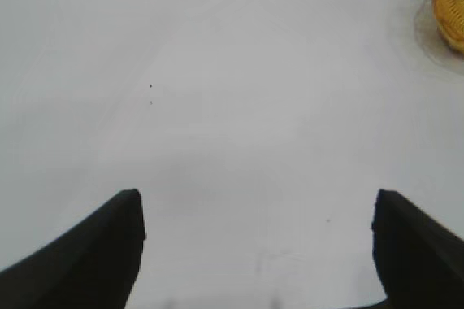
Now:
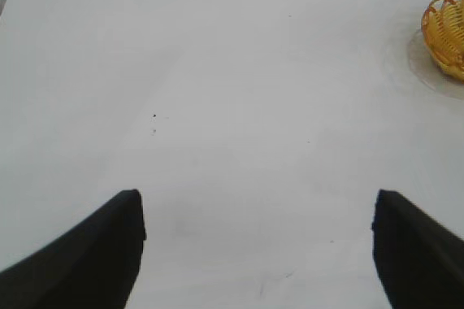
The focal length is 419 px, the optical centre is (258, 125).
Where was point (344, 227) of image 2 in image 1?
[342, 206]
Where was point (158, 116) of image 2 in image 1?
[155, 87]
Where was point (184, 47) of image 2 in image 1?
[180, 11]
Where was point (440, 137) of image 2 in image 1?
[443, 116]
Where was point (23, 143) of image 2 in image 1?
[16, 112]
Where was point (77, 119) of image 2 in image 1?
[70, 88]
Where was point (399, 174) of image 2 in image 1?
[399, 153]
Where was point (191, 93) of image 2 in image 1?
[188, 62]
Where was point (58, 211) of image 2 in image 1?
[54, 183]
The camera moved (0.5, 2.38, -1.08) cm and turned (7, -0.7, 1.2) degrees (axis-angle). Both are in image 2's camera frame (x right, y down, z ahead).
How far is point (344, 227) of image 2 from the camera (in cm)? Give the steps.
Same point in image 1: (342, 206)
Lens distortion: small
With the camera's turn undone = (342, 206) rotated by (-7, 0.7, -1.2) degrees = (352, 259)
Parallax in y = 259 - 227 = 32 px
Pixels from centre = 259 - 125 = 134 px
Depth = (focal length * move down - pixels from centre * move ahead) / parallax = (419 * 2.38 - 134 * (-1.08)) / 32 = (997.22 - (-144.72)) / 32 = 1141.94 / 32 = 35.7 cm
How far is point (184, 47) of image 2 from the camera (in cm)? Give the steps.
Same point in image 1: (180, 11)
Lens distortion: small
With the camera's turn undone = (180, 11) rotated by (-7, 0.7, -1.2) degrees = (185, 66)
Parallax in y = 66 - 47 = 19 px
Pixels from centre = 66 - 125 = -59 px
Depth = (focal length * move down - pixels from centre * move ahead) / parallax = (419 * 2.38 - (-59) * (-1.08)) / 19 = (997.22 - 63.72) / 19 = 933.5 / 19 = 49.1 cm
